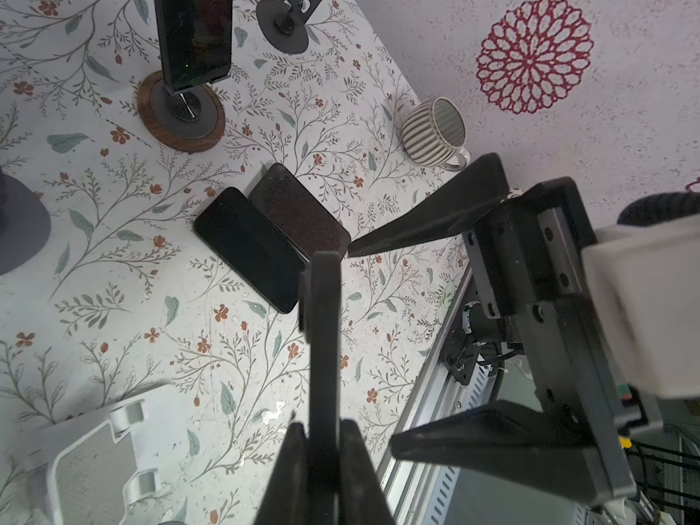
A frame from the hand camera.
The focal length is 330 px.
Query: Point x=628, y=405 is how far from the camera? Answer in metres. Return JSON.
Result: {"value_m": 0.136}
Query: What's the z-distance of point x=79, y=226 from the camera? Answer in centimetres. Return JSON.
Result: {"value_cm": 28.3}
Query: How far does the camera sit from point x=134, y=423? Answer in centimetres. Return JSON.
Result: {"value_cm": 25.2}
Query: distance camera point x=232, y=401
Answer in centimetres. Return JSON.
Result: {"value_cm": 33.8}
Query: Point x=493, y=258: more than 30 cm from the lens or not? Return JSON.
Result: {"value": false}
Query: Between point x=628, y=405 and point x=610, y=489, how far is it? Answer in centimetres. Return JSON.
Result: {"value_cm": 2.9}
